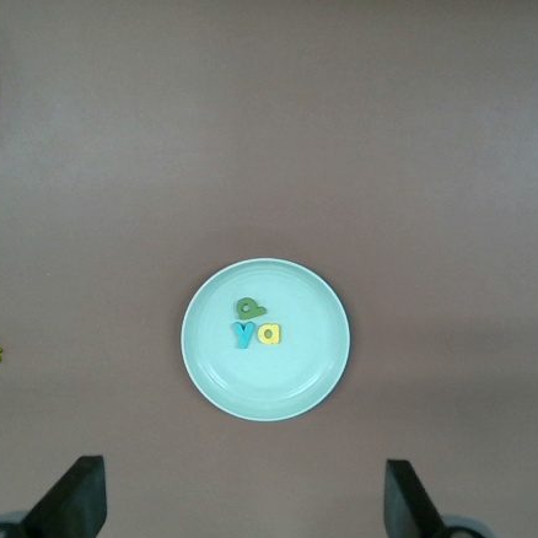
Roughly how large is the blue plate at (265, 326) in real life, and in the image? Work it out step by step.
Physical size ≈ 19.8 cm
Edge pixels: (182, 339), (349, 339)
Apparent size = 349 - 182 = 167 px
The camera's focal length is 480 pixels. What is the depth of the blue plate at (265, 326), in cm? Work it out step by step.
Distance from the camera = focal length · physical size / apparent size = 480 · 19.8 / 167 = 56.9 cm
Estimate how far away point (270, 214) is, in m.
0.56
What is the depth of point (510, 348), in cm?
58.8
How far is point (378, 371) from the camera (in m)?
0.59
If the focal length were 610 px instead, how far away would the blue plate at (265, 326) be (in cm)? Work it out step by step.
Distance from the camera = focal length · physical size / apparent size = 610 · 19.8 / 167 = 72.3 cm
